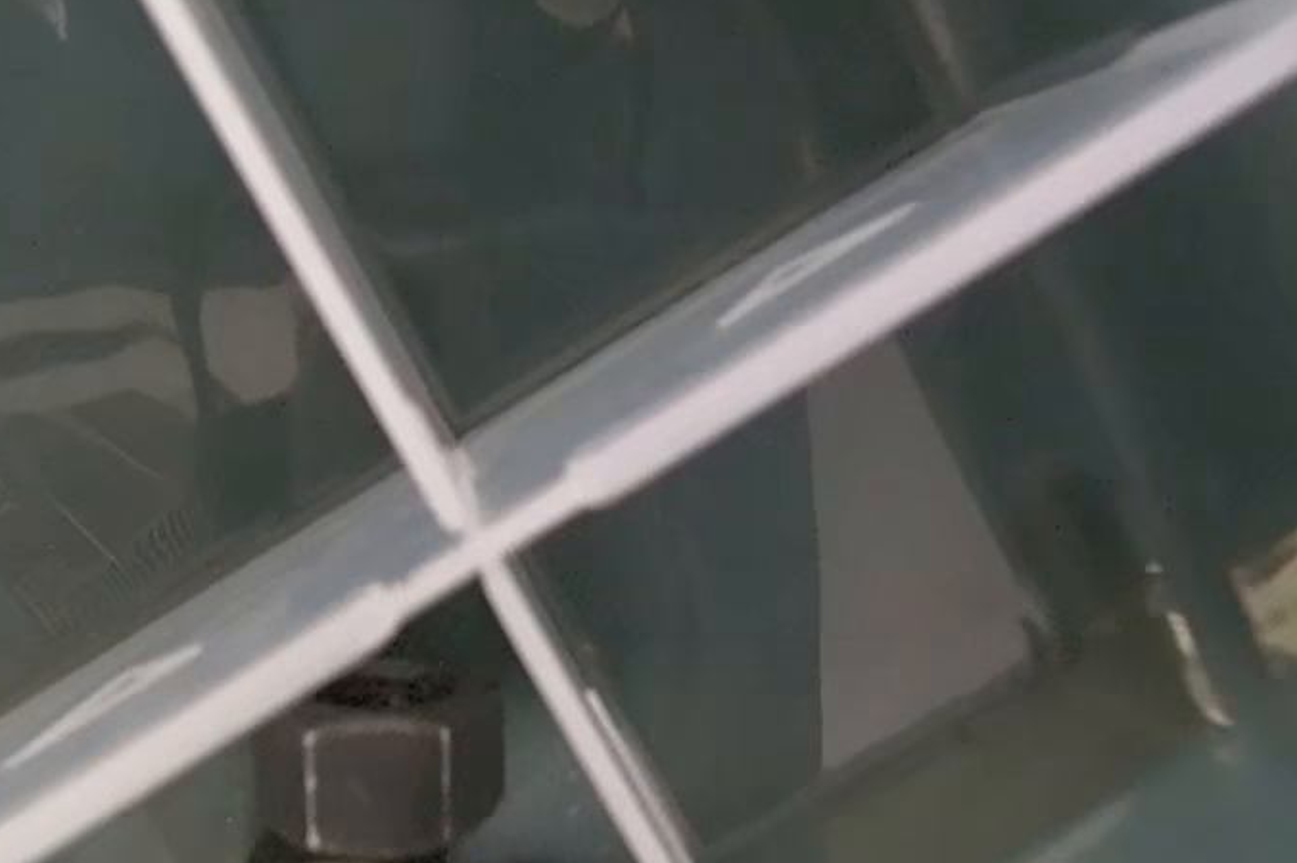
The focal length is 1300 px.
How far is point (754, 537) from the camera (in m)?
0.133
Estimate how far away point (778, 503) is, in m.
0.133
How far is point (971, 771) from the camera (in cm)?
13.9
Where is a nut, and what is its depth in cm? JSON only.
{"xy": [386, 756], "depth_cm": 11.3}
